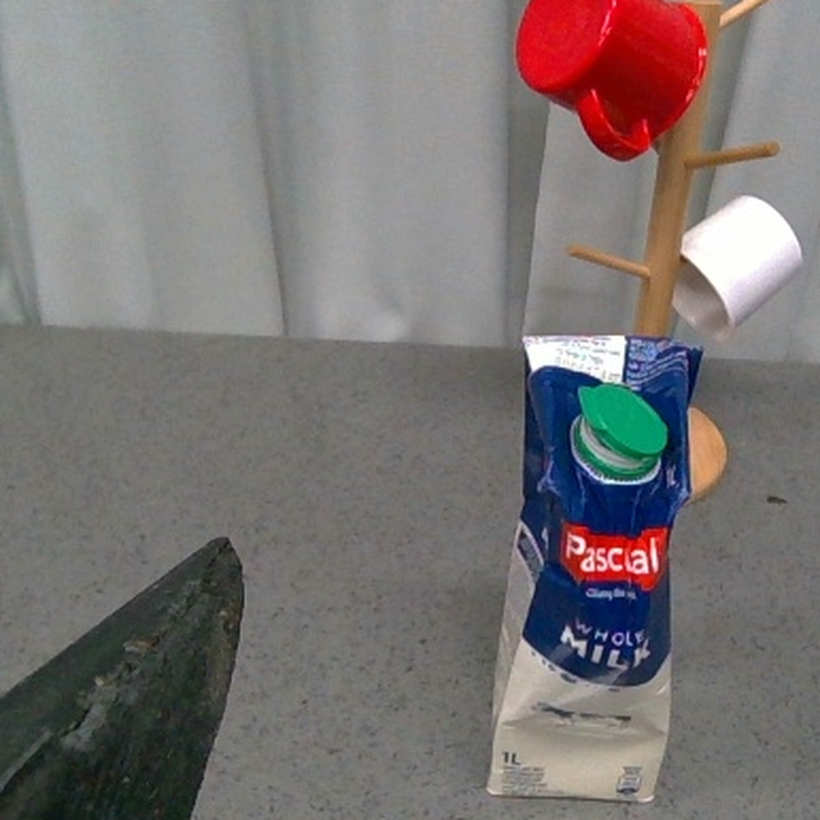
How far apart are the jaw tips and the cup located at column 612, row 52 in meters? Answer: 0.344
